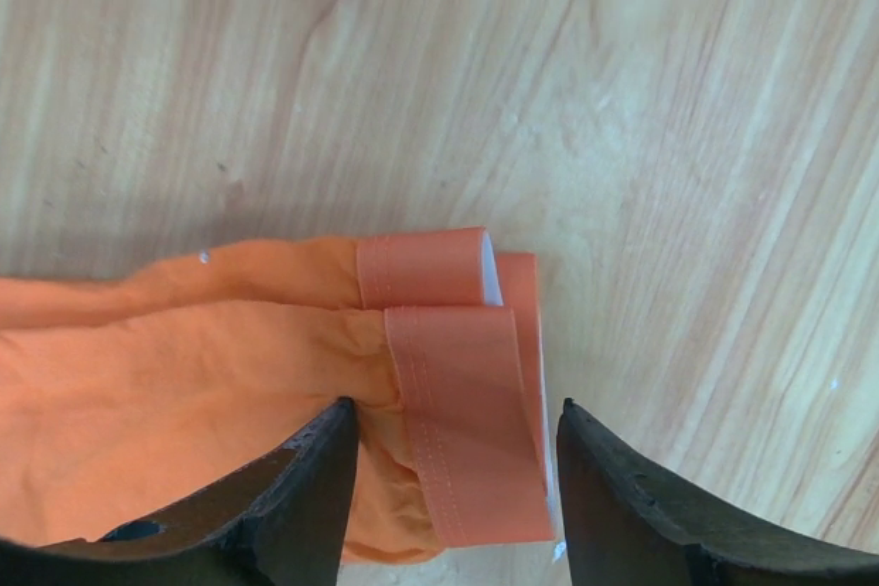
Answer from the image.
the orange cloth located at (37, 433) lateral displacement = 4.4 in left.
